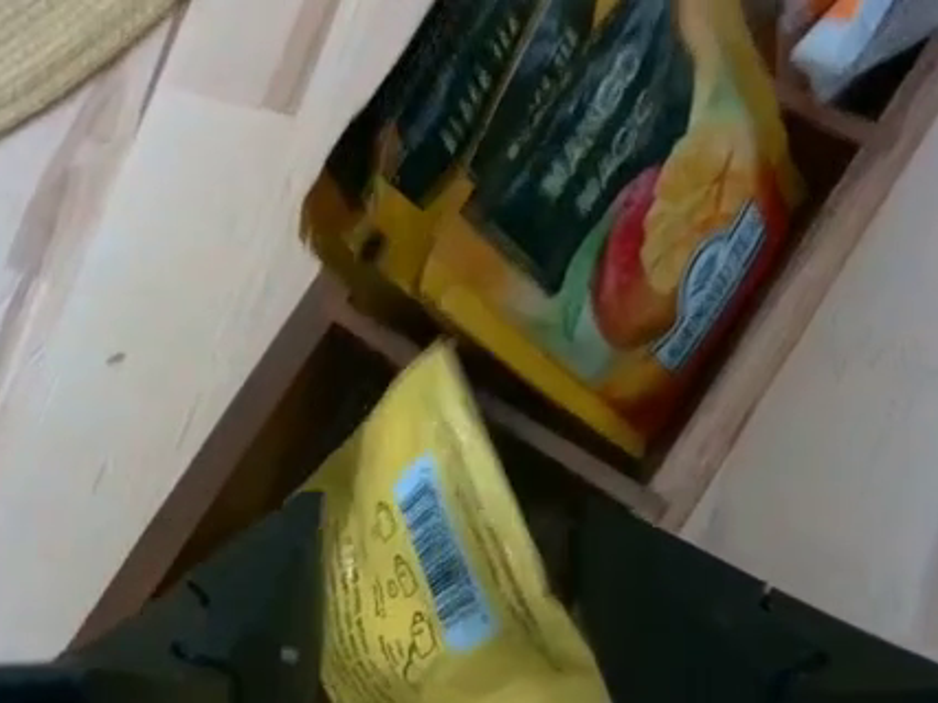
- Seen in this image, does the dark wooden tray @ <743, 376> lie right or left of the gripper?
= right
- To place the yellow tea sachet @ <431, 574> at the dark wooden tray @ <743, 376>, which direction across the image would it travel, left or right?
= right
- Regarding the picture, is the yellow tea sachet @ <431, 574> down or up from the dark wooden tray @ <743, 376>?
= down
